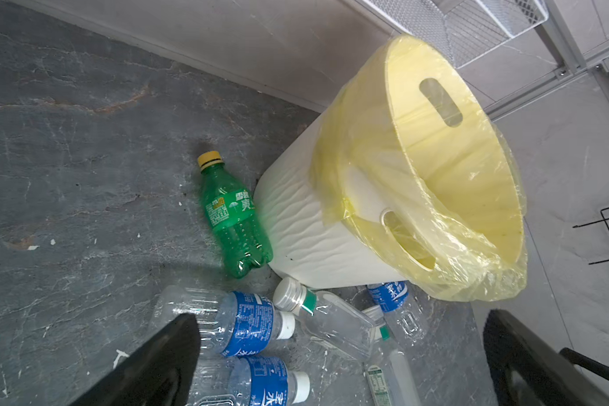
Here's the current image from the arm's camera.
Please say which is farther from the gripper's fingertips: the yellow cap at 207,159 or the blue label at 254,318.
yellow cap
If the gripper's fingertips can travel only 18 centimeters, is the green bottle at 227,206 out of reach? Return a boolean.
true
